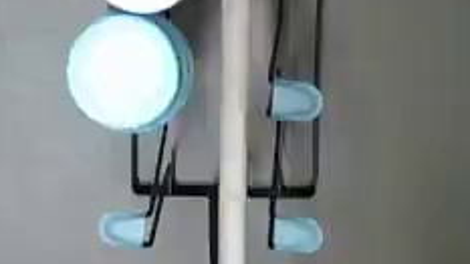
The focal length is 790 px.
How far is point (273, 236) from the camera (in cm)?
41.2
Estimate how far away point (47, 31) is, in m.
0.556
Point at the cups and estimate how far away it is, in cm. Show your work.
Pixel: (128, 75)
Edge pixels: (130, 15), (130, 132)
Span in pixels = 132 - 15 = 117 px
Actual span: about 5.9 cm
Distance = focal length * actual span / span in pixels = 790 * 5.9 / 117 = 39.8 cm
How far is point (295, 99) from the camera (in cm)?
38.9
